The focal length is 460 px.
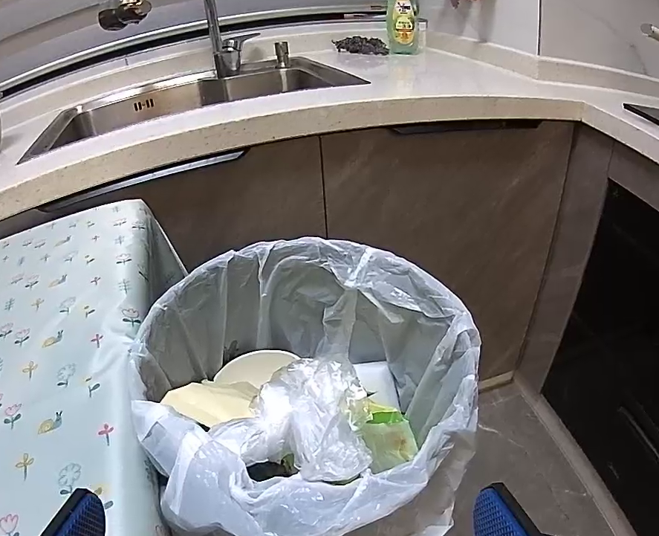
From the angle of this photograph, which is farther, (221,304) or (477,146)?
(477,146)

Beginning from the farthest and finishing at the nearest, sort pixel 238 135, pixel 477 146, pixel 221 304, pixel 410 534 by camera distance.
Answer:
1. pixel 477 146
2. pixel 238 135
3. pixel 221 304
4. pixel 410 534

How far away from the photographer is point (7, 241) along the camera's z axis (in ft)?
1.673

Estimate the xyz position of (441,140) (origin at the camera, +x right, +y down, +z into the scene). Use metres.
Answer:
(0.178, -0.207, 0.704)

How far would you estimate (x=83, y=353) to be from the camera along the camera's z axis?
31.0cm

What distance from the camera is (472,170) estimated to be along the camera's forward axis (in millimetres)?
754

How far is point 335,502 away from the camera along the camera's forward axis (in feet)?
0.684

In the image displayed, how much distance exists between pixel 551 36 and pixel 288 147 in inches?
24.76

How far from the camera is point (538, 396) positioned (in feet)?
3.534

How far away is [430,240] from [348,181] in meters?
0.203

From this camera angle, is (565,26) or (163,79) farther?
(163,79)

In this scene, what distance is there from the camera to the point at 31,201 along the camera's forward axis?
52.0 centimetres

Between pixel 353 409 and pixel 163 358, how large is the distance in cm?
15.3

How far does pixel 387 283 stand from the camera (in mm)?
385

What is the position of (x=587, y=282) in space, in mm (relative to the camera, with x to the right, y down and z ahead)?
(530, 4, 847)

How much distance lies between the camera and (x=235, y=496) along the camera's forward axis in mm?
206

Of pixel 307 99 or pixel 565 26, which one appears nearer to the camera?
pixel 307 99

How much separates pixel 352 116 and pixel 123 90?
647mm

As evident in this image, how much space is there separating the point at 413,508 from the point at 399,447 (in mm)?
49

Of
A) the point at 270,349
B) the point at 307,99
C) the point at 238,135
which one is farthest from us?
the point at 307,99

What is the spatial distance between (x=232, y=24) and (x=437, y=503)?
3.730ft

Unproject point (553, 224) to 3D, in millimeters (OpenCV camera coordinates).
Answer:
(466, -109, 887)

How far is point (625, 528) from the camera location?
753 mm
